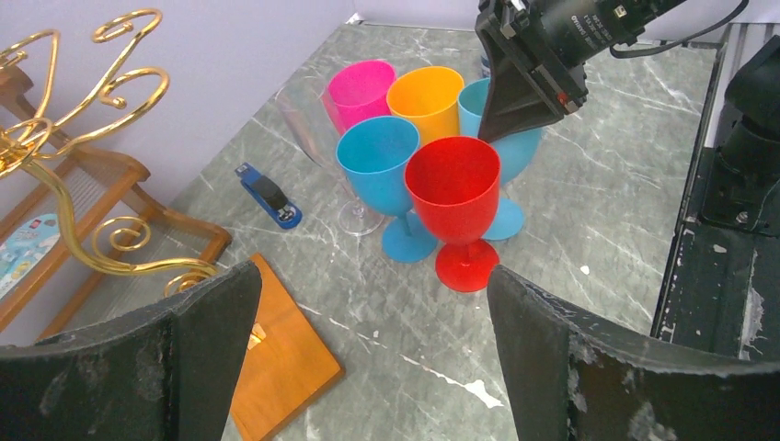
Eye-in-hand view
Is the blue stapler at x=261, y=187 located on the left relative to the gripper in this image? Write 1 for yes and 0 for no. 1
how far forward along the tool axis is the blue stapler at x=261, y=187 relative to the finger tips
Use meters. around 0.306 meters
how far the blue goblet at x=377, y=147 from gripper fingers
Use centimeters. around 30.0 centimeters
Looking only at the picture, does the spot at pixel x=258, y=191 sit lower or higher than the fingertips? higher
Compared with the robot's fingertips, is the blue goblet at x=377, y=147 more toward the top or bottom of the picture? top
